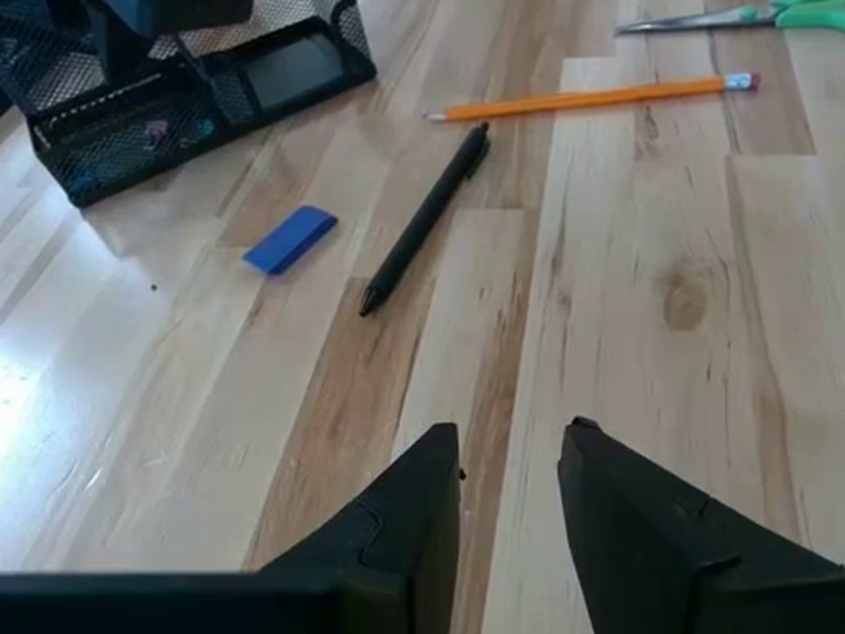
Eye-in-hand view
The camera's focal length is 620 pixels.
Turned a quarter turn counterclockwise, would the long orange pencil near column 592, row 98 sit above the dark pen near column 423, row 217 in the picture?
yes
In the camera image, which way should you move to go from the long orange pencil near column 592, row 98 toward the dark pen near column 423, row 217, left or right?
left
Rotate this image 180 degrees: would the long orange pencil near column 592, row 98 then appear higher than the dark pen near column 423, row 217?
no
